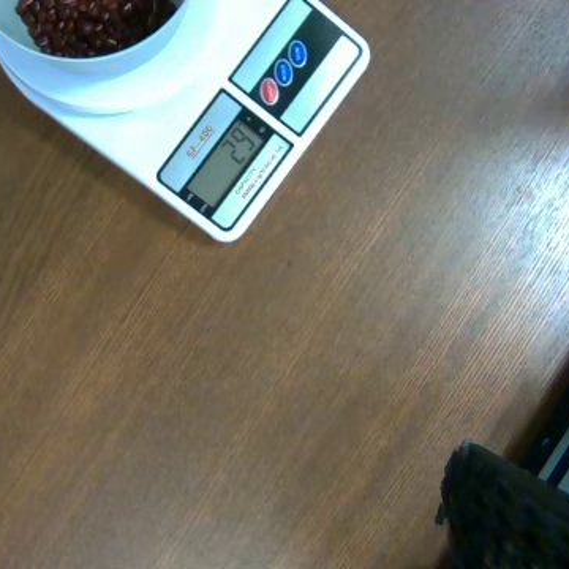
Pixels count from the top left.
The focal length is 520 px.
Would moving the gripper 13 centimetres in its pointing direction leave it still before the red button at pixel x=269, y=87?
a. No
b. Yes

b

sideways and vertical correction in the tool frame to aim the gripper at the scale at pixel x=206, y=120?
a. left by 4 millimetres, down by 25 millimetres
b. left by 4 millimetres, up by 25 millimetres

b

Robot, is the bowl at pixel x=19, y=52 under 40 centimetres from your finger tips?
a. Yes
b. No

a

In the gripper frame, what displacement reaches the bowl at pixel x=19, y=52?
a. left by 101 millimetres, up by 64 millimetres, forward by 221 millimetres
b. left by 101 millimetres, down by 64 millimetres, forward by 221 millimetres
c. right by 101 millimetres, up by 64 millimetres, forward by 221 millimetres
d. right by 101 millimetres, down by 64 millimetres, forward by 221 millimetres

a

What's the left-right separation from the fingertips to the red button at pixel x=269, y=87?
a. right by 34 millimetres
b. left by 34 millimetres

a

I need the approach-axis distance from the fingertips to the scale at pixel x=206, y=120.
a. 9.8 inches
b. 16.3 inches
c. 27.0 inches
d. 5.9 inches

a

